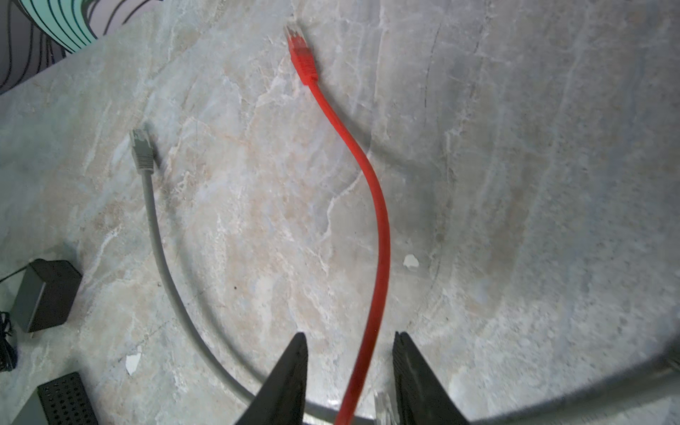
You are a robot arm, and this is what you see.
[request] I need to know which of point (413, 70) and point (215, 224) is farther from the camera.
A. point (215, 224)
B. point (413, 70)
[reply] A
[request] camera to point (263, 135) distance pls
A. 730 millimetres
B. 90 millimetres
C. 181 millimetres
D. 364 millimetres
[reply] C
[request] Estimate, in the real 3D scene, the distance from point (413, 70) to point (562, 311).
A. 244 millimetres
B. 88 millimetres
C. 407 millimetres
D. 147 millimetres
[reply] D
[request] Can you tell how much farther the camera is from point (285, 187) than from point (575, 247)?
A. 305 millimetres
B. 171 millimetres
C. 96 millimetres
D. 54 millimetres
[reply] D
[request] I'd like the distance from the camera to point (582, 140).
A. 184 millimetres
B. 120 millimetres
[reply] B
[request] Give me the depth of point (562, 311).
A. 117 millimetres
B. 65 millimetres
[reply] A
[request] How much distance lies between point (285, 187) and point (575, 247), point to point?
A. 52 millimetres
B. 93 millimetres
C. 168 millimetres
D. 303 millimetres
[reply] C
